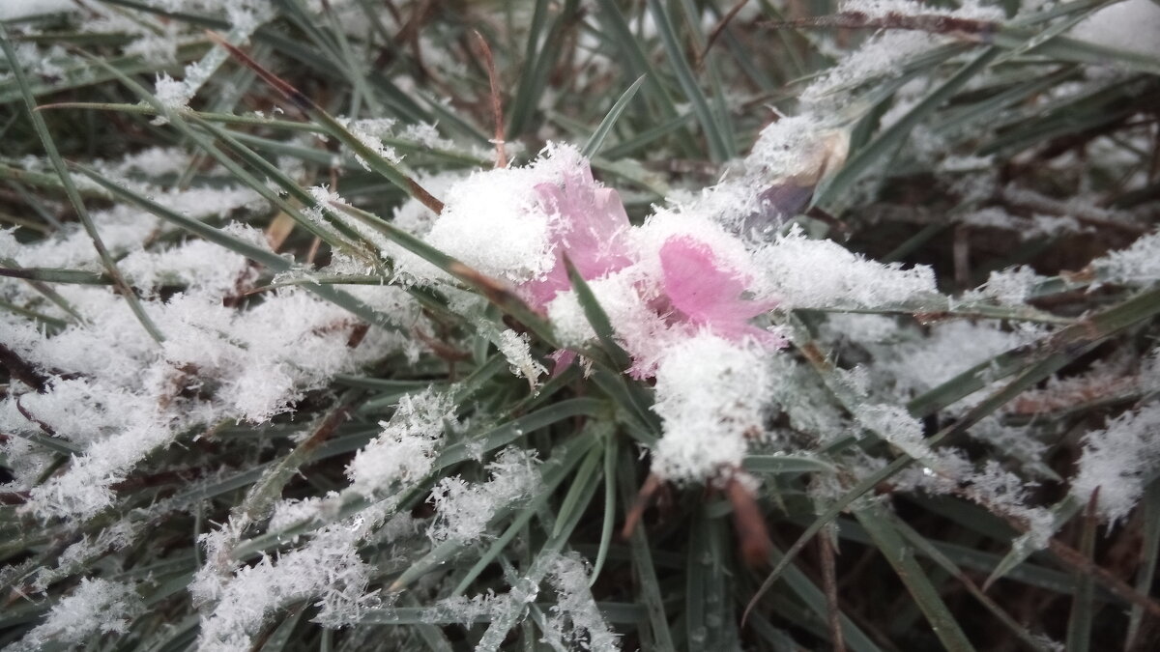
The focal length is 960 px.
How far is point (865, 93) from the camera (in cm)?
18.5
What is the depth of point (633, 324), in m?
0.134
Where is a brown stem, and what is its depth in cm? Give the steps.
Pixel: (494, 101)
Opposite edges: (482, 35), (504, 166)
Apparent span = √((504 − 482)² + (166 − 35)²) = 133 px
Actual span ≈ 2.1 cm
Depth = focal length × actual span / apparent span = 960 × 2.1 / 133 = 15.2 cm
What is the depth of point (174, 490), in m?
0.169
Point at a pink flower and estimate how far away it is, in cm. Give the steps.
Pixel: (580, 234)
Opposite edges: (544, 305), (591, 168)
Apparent span = √((591 − 544)² + (305 − 168)²) = 145 px
Actual span ≈ 2.1 cm
Depth = focal length × actual span / apparent span = 960 × 2.1 / 145 = 13.9 cm
